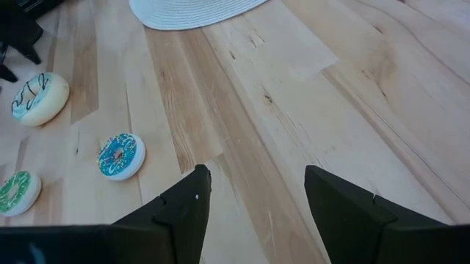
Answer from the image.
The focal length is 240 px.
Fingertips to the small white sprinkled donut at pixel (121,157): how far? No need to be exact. Around 17 cm.
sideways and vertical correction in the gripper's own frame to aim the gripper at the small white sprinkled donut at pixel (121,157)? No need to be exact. 12 cm left, 4 cm down.
